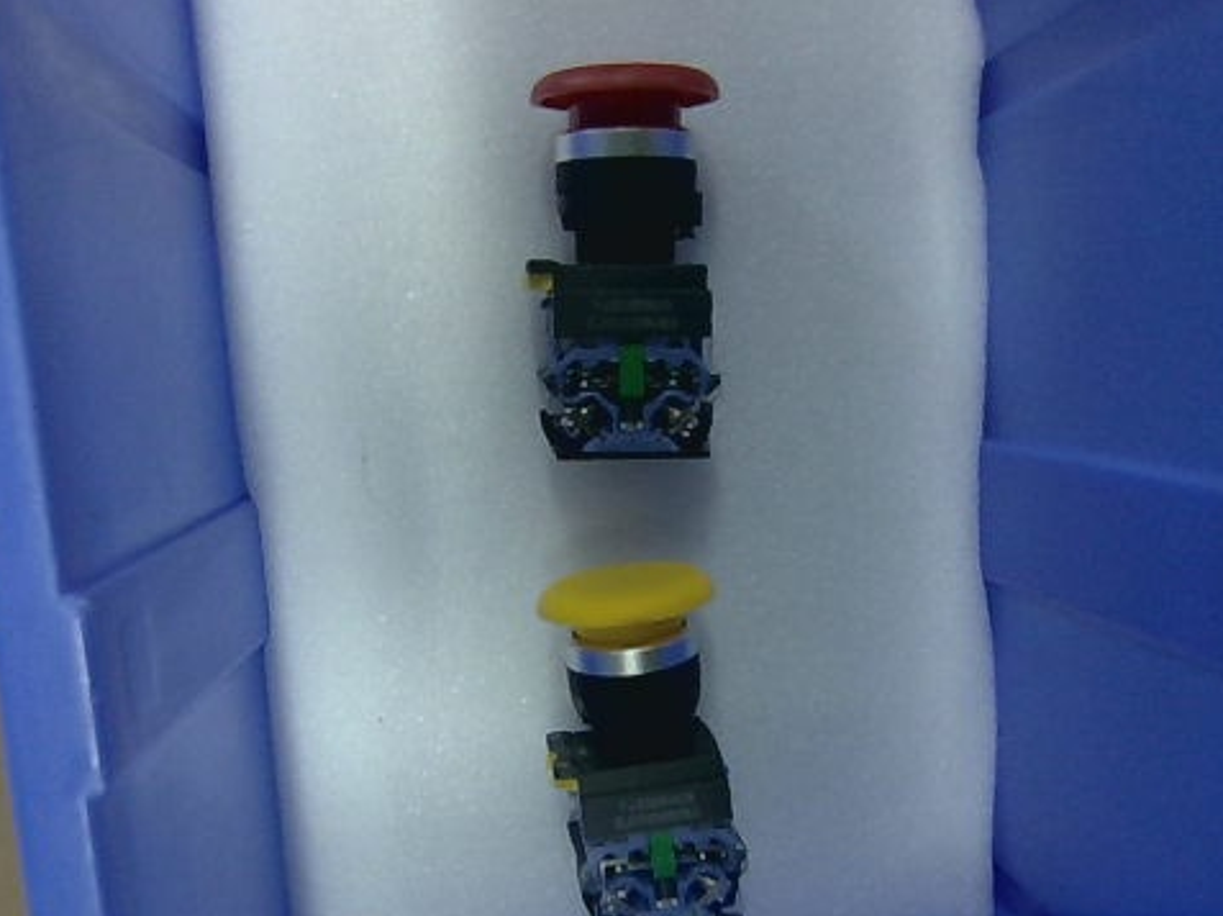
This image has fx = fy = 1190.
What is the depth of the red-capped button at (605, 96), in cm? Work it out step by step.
Physical size ≈ 3.7 cm
Edge pixels: (531, 98), (719, 93)
Size in the image = √((719 - 531)² + (98 - 93)²) = 188 px
Distance = focal length · physical size / size in the image = 1190 · 3.7 / 188 = 23.4 cm
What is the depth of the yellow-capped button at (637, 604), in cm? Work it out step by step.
Physical size ≈ 3.5 cm
Edge pixels: (539, 604), (703, 604)
Size in the image = 703 - 539 = 164 px
Distance = focal length · physical size / size in the image = 1190 · 3.5 / 164 = 25.4 cm
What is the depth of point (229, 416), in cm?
26.4
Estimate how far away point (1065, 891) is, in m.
0.254
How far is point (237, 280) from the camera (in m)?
0.265
